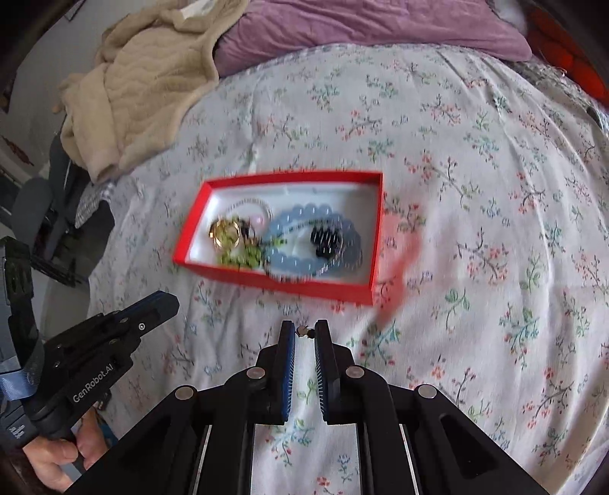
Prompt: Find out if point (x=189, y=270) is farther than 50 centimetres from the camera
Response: no

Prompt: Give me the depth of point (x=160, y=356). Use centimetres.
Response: 23.0 centimetres

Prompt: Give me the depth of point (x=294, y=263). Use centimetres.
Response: 17.6 centimetres

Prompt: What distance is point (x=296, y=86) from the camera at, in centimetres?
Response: 27.4 centimetres

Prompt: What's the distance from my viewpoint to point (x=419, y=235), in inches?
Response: 7.4 inches

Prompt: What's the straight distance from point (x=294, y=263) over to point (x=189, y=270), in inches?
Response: 5.8 inches

